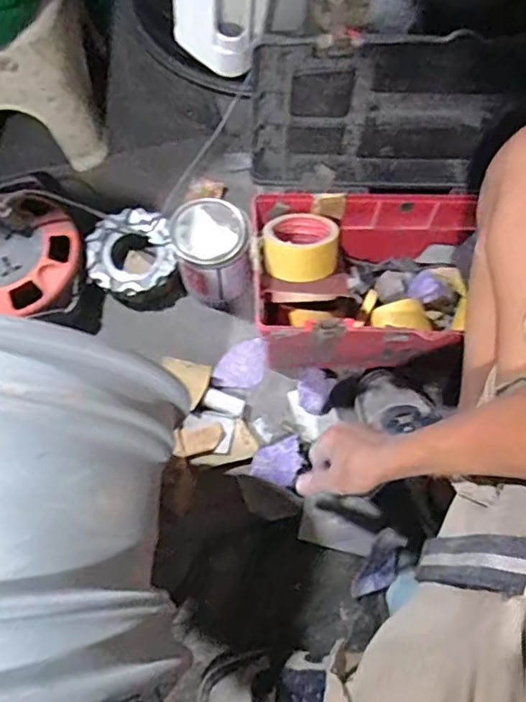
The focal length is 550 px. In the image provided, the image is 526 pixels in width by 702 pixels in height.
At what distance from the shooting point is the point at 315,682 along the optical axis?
0.576 m

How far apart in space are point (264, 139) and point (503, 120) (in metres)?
0.278

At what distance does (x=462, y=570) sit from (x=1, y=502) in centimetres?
33.8

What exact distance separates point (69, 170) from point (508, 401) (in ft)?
2.439

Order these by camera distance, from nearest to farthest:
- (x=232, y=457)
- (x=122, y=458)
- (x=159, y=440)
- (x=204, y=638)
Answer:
(x=122, y=458), (x=159, y=440), (x=204, y=638), (x=232, y=457)

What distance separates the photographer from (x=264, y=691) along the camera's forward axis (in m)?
0.606

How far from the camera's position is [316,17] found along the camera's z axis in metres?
0.567

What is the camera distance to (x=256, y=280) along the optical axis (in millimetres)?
675

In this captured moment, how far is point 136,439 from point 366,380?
15.63 inches

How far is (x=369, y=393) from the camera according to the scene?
0.746 m

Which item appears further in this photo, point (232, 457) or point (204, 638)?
point (232, 457)

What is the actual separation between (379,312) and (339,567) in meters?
0.329

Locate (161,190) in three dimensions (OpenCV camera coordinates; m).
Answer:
(-0.164, -0.258, 0.892)

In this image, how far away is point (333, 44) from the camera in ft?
1.766

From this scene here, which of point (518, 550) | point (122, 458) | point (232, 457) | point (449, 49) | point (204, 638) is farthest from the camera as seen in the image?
point (232, 457)

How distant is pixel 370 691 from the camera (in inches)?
16.12

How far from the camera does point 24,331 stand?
1.244 ft

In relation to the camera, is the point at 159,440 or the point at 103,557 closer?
the point at 103,557

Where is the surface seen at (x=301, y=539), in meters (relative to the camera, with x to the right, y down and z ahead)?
(0.047, 0.232, 0.679)

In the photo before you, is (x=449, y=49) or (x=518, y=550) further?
(x=449, y=49)

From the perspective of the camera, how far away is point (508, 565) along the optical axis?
1.255ft

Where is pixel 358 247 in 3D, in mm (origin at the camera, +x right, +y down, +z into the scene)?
(136, -149, 790)

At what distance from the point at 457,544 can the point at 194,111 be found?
78.9 cm
